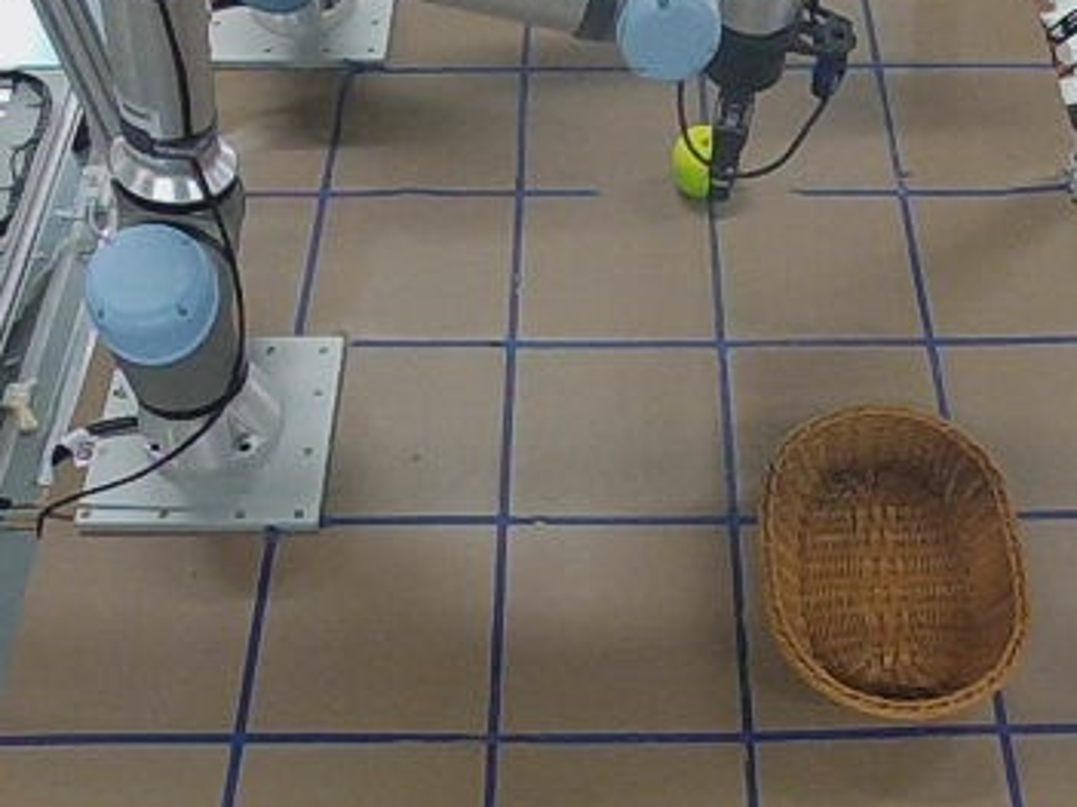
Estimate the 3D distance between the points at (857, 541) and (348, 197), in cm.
77.3
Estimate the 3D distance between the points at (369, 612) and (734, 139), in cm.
56.6
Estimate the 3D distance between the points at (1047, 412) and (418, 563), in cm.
70.2
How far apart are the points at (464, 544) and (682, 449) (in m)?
0.258
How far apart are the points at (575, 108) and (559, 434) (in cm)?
53.8
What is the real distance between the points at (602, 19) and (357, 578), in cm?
57.9
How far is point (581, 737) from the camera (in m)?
1.060
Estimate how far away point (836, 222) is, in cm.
139.3
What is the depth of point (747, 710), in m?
1.074
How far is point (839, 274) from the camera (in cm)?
134.9
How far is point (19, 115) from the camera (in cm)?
246.6
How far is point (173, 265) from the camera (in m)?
1.035
